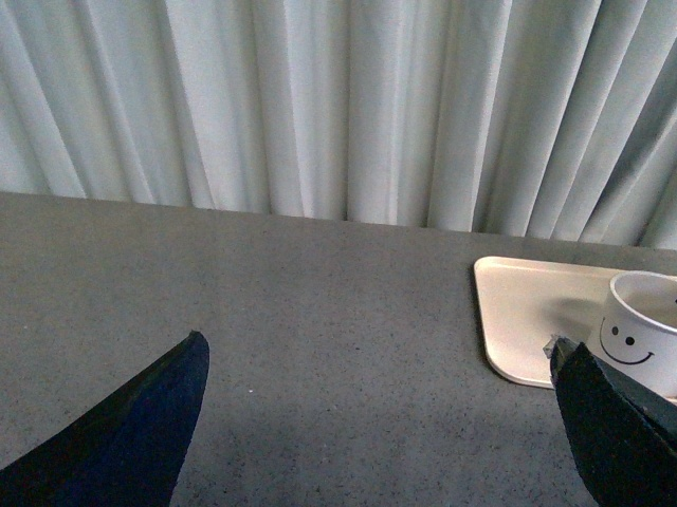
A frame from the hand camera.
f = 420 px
Is the plate at column 529, row 318 nearer to the camera than point column 109, row 482, or the other way round? -> point column 109, row 482
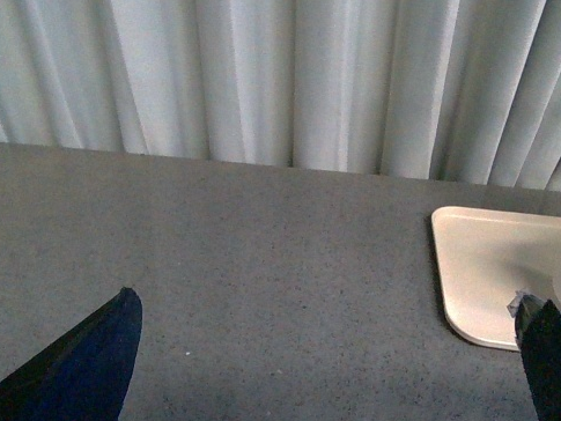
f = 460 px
Is point column 140, row 285 nearer to the camera than point column 222, row 79, or the other way round? -> point column 140, row 285
